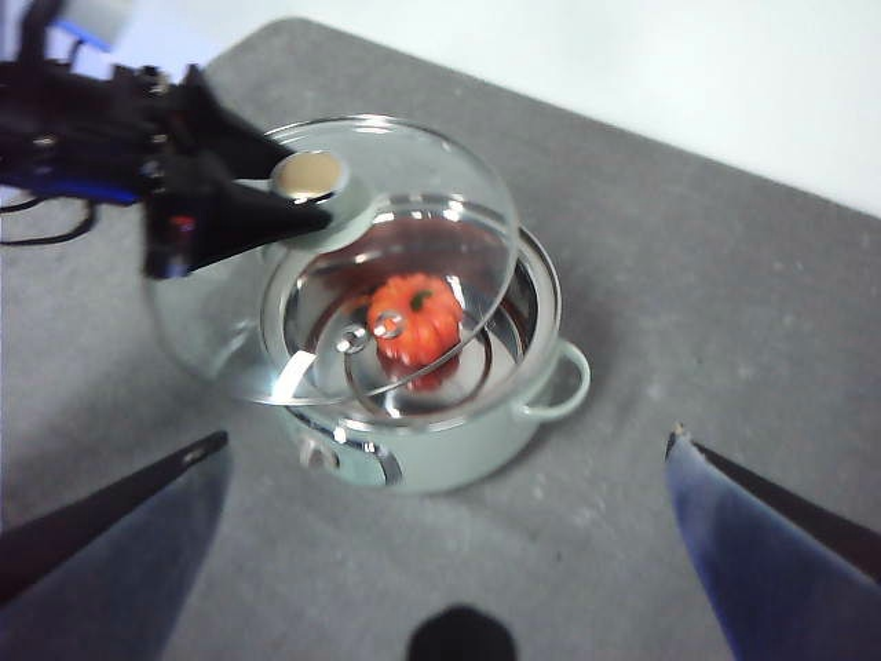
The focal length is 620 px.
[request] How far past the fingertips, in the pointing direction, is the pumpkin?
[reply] roughly 36.0 centimetres
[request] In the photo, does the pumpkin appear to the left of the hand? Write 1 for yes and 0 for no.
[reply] 1
